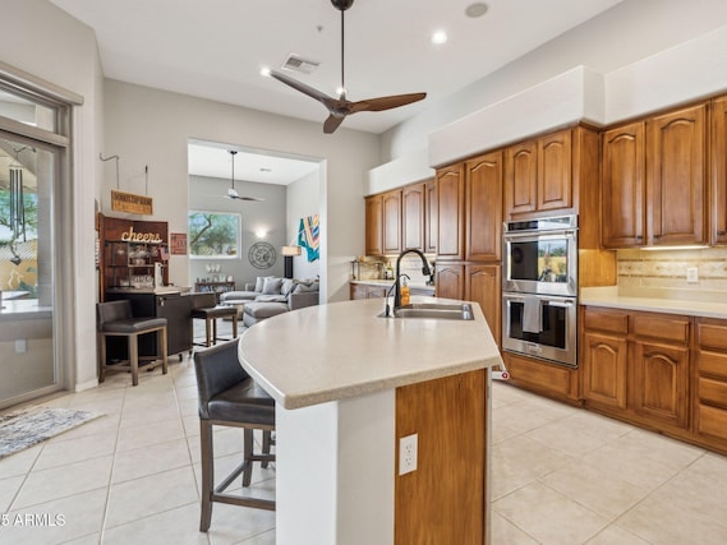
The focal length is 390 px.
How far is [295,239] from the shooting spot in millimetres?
10240

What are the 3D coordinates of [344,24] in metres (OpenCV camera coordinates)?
(-0.17, -2.27, 3.58)

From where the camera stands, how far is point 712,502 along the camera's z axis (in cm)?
186

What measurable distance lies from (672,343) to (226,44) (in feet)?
15.3

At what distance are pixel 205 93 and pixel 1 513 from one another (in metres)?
4.70

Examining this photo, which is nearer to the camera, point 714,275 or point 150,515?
point 150,515

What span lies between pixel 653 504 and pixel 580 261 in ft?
5.70

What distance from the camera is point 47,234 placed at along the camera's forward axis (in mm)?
3575

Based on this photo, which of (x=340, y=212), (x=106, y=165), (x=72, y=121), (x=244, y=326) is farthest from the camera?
(x=244, y=326)

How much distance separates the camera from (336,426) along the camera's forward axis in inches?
39.9

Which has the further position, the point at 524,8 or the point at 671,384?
the point at 524,8

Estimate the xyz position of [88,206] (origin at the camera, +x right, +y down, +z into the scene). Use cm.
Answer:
(-253, -62, 373)

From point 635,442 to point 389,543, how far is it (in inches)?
90.0

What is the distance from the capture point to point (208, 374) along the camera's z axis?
1711 mm

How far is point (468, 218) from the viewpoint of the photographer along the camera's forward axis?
4.09 metres

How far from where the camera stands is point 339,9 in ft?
11.0

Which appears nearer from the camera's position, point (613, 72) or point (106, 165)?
point (613, 72)

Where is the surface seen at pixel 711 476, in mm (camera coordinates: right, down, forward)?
(1951, 1146, 2085)

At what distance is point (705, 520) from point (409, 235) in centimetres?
426

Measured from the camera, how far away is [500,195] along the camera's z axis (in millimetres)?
3717

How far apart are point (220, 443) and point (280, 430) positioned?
61.5 inches

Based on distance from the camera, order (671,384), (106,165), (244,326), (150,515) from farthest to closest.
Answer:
(244,326) > (106,165) > (671,384) > (150,515)

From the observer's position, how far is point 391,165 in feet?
19.0
